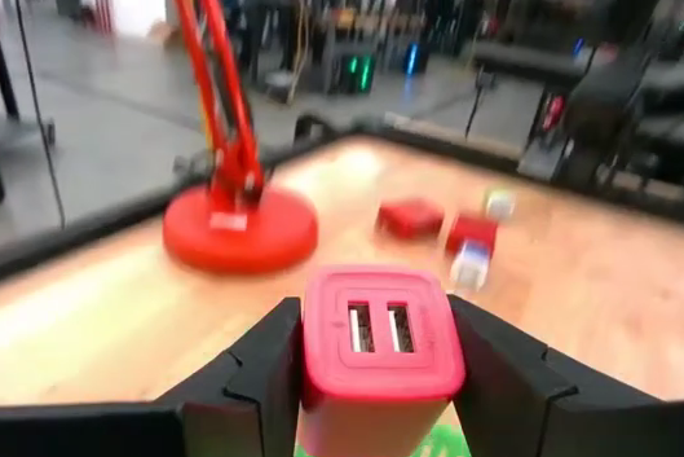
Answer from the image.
[request] How long do you think the red plug block at (411, 218) is? Use a full sentence.
[reply] The true length of the red plug block at (411, 218), not its pixel size, is 2.7 in.
